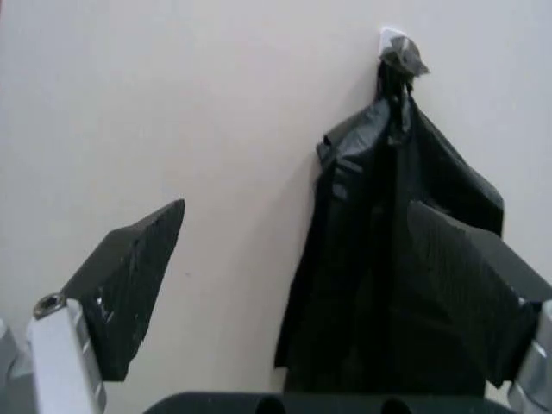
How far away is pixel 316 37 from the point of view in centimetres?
45.1

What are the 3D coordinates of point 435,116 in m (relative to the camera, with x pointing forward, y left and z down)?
(0.500, -0.292, -0.127)

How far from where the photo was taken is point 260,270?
0.448 meters

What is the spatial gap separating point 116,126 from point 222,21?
0.194 metres

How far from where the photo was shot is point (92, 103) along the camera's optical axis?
0.390 m

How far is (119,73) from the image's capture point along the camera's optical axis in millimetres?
395

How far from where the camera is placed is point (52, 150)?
1.254ft

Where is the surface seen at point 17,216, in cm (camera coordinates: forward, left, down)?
(37.8, 35.3, 0.6)

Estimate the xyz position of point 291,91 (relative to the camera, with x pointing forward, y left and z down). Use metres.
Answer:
(0.446, -0.027, -0.142)

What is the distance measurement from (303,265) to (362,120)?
0.177m

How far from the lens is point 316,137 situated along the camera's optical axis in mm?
458

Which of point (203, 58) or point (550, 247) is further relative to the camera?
point (550, 247)

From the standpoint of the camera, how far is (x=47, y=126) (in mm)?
380

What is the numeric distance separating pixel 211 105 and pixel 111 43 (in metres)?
0.151

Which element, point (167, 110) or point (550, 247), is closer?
point (167, 110)

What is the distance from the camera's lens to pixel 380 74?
460 mm

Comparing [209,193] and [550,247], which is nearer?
[209,193]

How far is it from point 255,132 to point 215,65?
3.81 inches

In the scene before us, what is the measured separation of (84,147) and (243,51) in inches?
9.95

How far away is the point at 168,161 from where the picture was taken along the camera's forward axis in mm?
414

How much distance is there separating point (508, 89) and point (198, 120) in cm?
57.3
